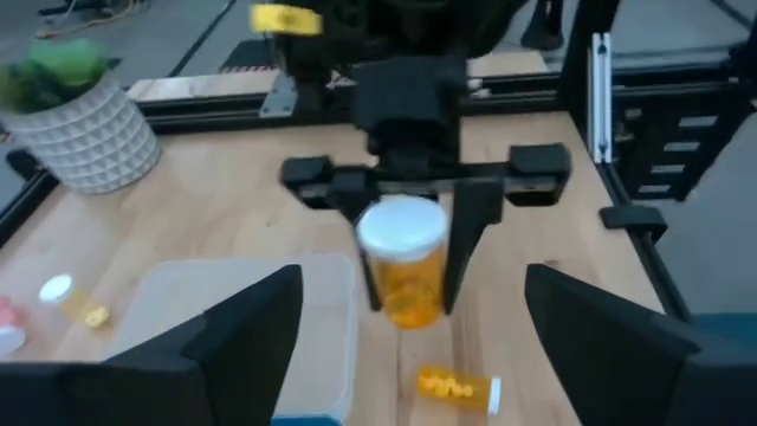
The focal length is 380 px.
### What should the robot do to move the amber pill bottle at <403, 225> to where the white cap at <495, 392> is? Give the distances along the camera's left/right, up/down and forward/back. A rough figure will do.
Right by 3 inches, down by 5 inches, forward by 3 inches

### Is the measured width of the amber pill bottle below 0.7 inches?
No

